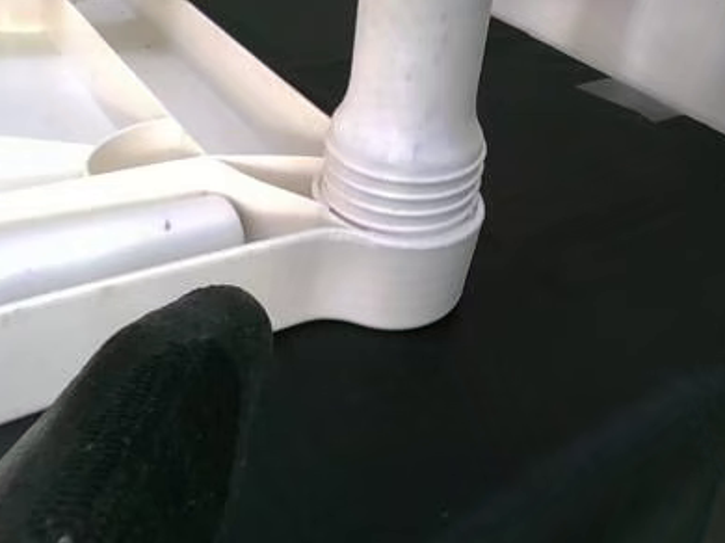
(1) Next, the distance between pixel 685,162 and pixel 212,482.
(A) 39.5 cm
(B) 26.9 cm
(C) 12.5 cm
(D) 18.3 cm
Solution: (A) 39.5 cm
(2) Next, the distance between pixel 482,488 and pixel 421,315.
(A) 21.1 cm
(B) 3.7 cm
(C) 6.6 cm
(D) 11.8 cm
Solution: (C) 6.6 cm
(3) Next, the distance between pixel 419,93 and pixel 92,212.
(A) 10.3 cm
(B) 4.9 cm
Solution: (A) 10.3 cm
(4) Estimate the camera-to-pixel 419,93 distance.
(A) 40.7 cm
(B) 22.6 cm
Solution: (B) 22.6 cm
